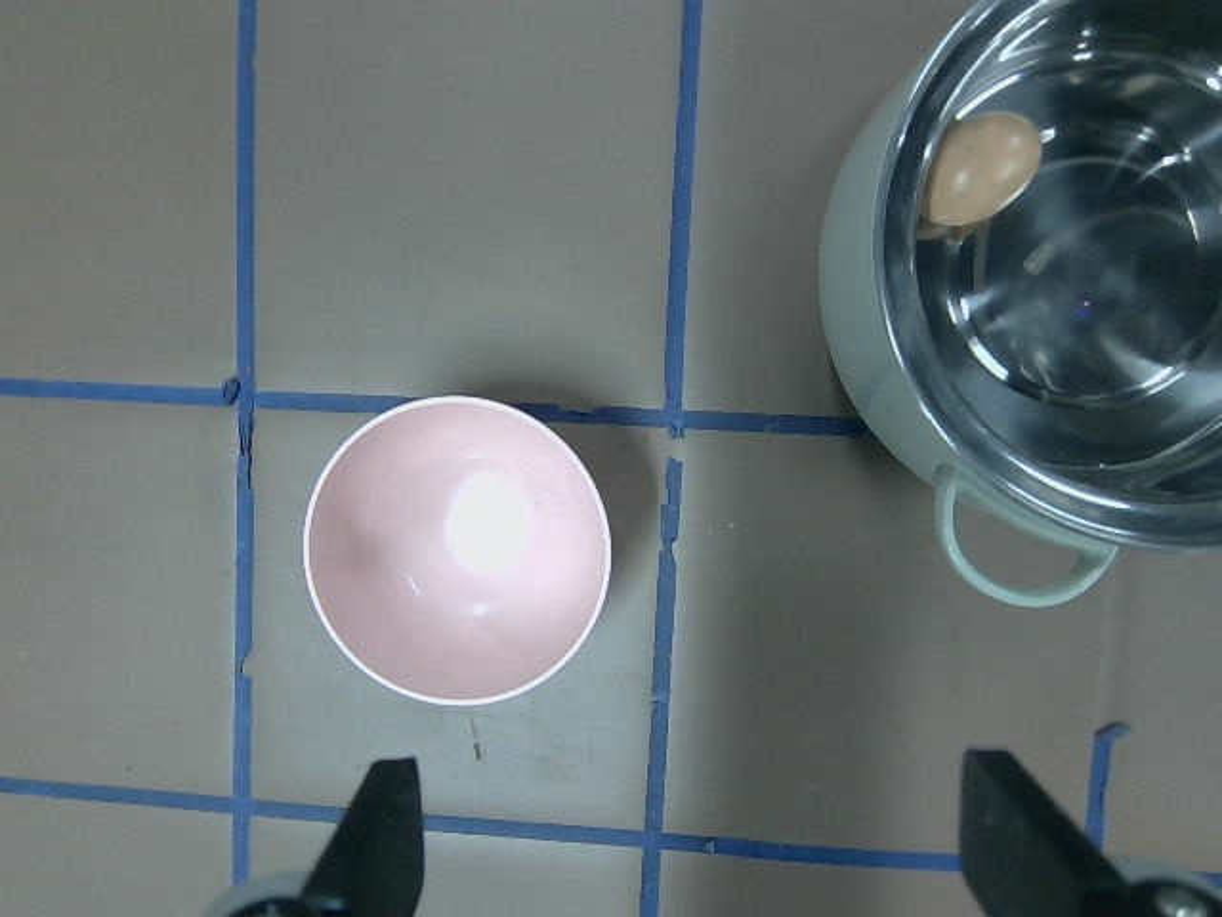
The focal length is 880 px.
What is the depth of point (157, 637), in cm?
50.8
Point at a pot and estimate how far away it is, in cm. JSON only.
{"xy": [1028, 352], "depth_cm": 41.5}
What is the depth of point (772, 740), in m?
0.486
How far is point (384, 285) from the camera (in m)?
0.481
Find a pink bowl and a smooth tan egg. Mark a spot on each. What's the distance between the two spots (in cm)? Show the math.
Pink bowl: at (461, 539), depth ~ 48.1 cm
Smooth tan egg: at (986, 161), depth ~ 38.2 cm
Offset across the image ~ 30.0 cm
Depth offset = 48.1 - 38.2 = 9.9 cm
Distance = sqrt(offset across the image**2 + depth offset**2) = sqrt(30.0**2 + 9.9**2) = 31.6 cm
